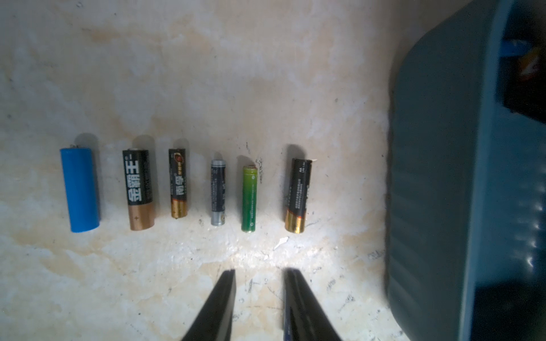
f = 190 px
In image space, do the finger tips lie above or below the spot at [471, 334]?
above
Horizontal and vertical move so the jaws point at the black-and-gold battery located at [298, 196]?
right 2.1cm and up 1.5cm
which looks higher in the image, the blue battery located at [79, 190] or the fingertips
the blue battery located at [79, 190]
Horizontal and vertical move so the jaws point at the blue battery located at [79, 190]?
left 11.4cm and up 2.6cm
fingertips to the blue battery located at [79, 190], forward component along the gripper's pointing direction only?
3.6cm
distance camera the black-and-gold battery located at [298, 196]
12.9cm
